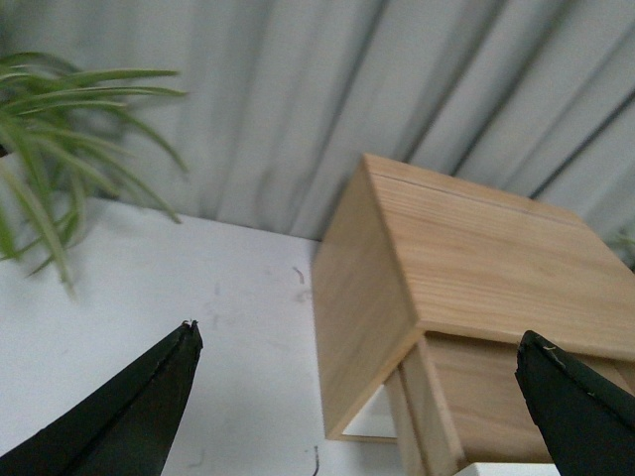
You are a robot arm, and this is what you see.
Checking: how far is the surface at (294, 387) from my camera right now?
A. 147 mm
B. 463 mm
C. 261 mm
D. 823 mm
B
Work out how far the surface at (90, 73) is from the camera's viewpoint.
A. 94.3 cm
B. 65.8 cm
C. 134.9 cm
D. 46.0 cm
D
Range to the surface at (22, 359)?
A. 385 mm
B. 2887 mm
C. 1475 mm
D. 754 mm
A
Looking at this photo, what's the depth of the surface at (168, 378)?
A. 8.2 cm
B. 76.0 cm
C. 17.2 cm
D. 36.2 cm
A
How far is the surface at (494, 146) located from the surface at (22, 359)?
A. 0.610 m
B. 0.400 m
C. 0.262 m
A
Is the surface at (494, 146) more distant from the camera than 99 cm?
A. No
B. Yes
A
